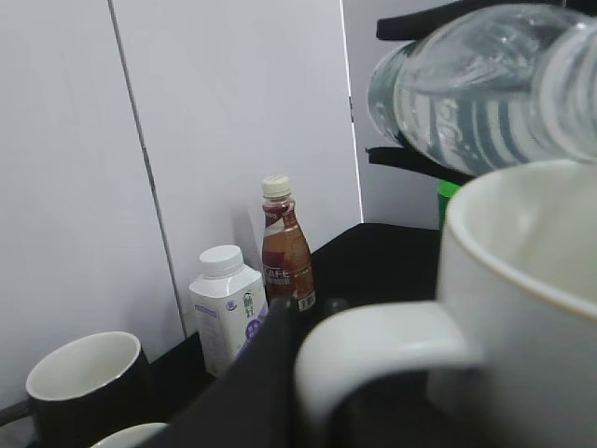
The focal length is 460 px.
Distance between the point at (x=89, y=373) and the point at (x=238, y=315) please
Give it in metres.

approximately 0.130 m

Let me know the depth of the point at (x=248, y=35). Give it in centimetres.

approximately 59.4 cm

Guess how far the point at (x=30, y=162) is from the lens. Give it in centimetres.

approximately 39.2 cm

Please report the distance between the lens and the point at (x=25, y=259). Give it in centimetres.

approximately 39.3 cm

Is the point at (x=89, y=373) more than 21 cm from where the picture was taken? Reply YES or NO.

YES

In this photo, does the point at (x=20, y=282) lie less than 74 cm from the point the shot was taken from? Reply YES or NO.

YES

